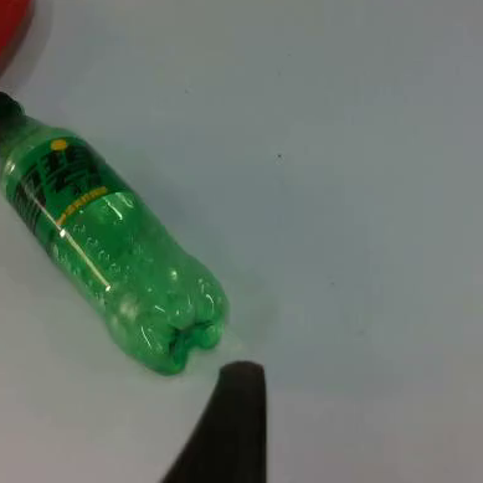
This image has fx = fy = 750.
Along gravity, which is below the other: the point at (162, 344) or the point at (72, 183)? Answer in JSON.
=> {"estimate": "point at (162, 344)"}
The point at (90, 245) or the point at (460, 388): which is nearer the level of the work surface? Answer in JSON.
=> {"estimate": "point at (460, 388)"}
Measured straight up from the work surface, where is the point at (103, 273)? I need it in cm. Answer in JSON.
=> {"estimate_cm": 4.1}
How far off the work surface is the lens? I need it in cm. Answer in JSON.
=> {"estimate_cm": 38.8}
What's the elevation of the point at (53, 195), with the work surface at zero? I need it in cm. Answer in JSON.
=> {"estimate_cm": 5.3}
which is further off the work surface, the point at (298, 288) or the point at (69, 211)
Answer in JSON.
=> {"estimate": "point at (69, 211)"}
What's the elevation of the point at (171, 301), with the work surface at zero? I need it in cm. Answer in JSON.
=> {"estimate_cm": 4.2}
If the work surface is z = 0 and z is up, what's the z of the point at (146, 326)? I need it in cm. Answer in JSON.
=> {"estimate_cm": 3.6}
